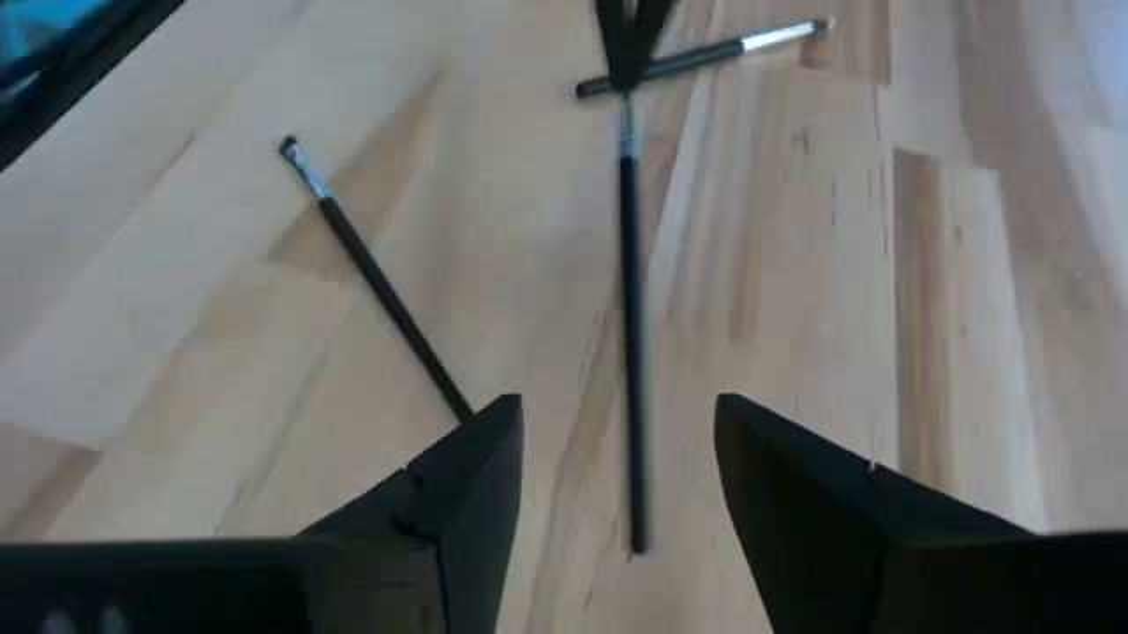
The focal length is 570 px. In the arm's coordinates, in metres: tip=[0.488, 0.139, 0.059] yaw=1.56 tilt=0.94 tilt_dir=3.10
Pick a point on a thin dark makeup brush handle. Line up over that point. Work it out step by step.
Thin dark makeup brush handle: pixel (355, 245)
Going straight down, the gripper lands at: (602, 501)
Gap right in the image ≈ -0.083 m
Gap up in the image ≈ 0.080 m
Image right, in the arm's axes = (cos(yaw), sin(yaw)) = (cos(1.56), sin(1.56)) = (0.011, 1.000)
Image up, in the arm's axes = (-sin(yaw), cos(yaw)) = (-1.000, 0.011)
Move = gap right × image right + gap up × image up = -0.083 × (0.011, 1.000) + 0.080 × (-1.000, 0.011) = (-0.081, -0.082) m
Target = tip + move = (0.488, 0.139) + (-0.081, -0.082) = (0.407, 0.057) m
Distance to move = √((-0.081)² + (-0.082)²) = 0.115 m
Already lined up (within 0.02 m)? 0.115 ≥ 0.02, so no
